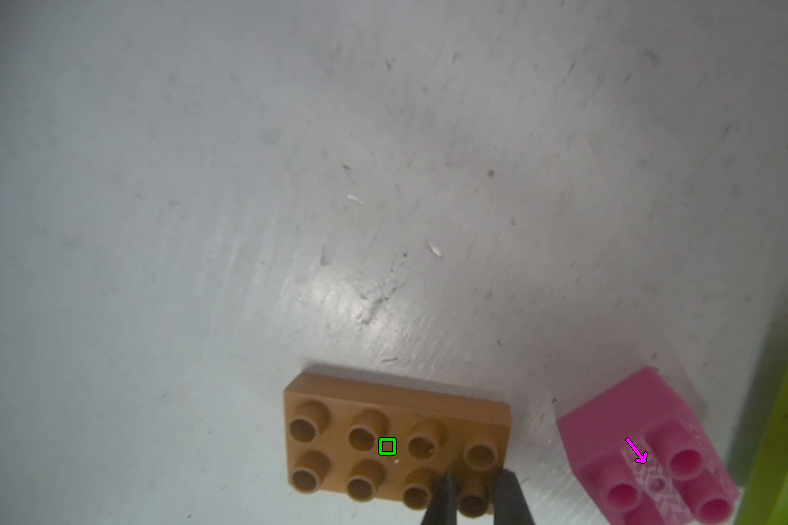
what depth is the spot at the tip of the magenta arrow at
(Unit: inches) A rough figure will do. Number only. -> 3
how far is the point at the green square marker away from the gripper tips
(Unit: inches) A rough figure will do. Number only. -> 1
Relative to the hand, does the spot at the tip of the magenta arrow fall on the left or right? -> right
